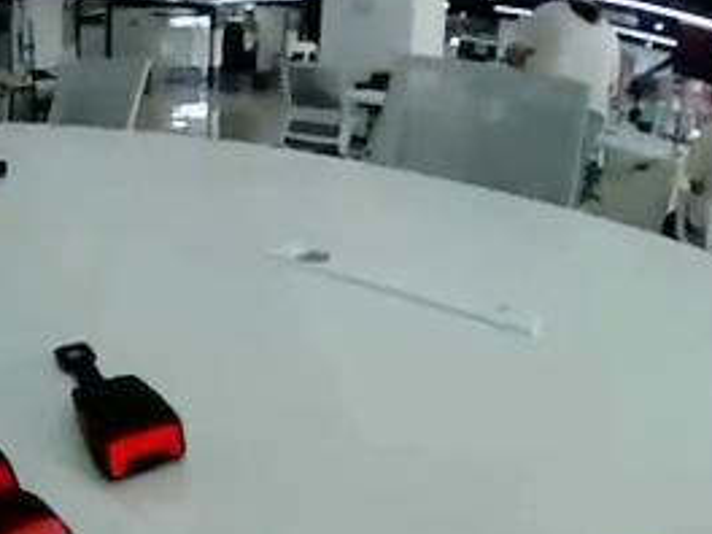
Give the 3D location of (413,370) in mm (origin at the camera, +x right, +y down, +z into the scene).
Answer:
(45, 78, 428)

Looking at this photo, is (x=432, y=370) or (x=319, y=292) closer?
(x=432, y=370)

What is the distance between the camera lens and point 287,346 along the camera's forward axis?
1.433 feet

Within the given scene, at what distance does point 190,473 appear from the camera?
0.943ft

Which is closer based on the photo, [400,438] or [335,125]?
[400,438]

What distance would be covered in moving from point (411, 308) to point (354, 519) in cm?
28.1

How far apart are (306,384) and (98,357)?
15.5 cm

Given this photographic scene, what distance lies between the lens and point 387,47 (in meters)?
5.04

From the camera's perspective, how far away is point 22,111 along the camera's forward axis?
195.93 inches

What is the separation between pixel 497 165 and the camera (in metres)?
1.11

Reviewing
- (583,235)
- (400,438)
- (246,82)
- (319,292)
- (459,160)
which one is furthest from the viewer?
(246,82)

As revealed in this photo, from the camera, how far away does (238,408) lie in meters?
0.35

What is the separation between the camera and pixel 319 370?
40.9cm

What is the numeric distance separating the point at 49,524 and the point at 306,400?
197mm

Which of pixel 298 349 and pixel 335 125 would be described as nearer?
pixel 298 349

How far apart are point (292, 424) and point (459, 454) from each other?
10.7 cm

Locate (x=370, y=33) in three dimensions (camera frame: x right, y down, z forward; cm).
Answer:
(20.4, -220.0, 508.1)

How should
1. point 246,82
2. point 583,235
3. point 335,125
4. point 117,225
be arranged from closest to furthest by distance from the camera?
point 117,225, point 583,235, point 335,125, point 246,82

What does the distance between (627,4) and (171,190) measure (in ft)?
20.95

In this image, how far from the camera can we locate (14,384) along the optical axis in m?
0.34

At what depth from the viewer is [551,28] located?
8.006ft

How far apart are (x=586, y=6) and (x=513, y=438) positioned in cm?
269.8

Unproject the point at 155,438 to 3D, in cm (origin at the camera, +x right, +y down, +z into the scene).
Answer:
(-10.5, 9.0, 27.8)
